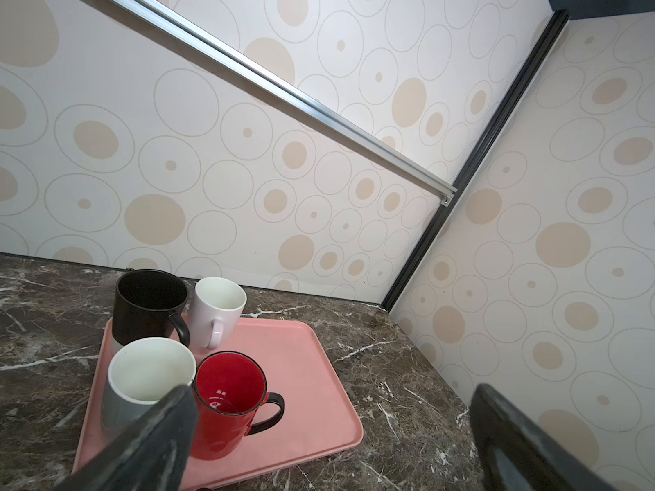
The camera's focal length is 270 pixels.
(1) Are the camera and point (381, 292) separated by more than 200 centimeters? (yes/no)
Solution: no
(2) Give me the range from the camera to point (213, 230). Answer in centimeters. No need to be exact.
Solution: 63
(3) From where this photo was taken, how far away is point (434, 247) (centimeters)? No need to be exact.
Solution: 93
